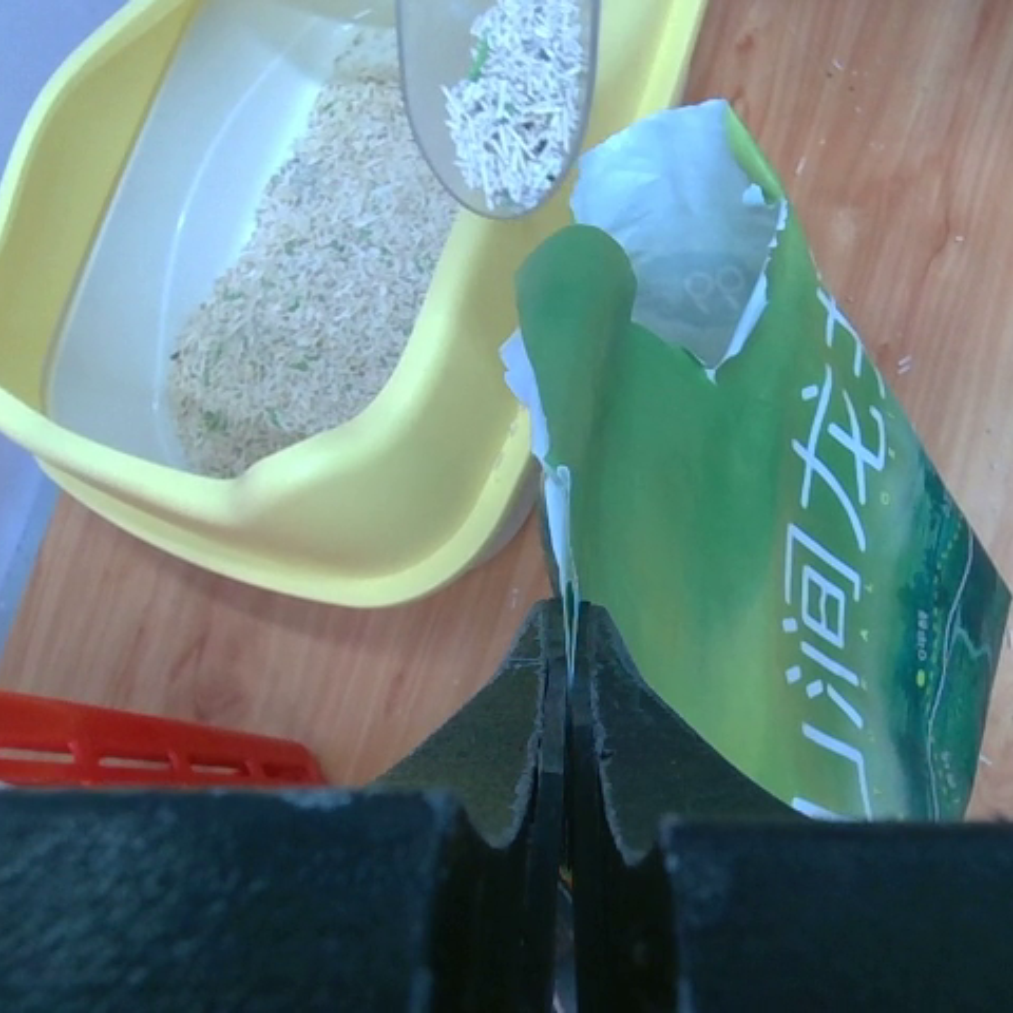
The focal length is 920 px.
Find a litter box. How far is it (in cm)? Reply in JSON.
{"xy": [353, 522], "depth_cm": 32.9}
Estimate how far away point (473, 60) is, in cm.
25.5
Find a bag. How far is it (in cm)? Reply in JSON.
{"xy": [756, 526], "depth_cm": 20.4}
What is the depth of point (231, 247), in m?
0.522
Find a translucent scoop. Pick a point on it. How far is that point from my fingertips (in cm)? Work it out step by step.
Where the fingertips would meet: at (570, 623), depth ≈ 14.9 cm
Translucent scoop: at (497, 53), depth ≈ 25.4 cm
Ahead = object depth − fingertip depth = 25.4 − 14.9 = 10.5 cm
Right of the fingertips ≈ -2.1 cm
Down from the fingertips ≈ -14.7 cm
Total distance = √(ahead² + right² + down²) = √(10.5² + (-2.1)² + (-14.7)²) = 18.2 cm
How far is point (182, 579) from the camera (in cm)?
50.9
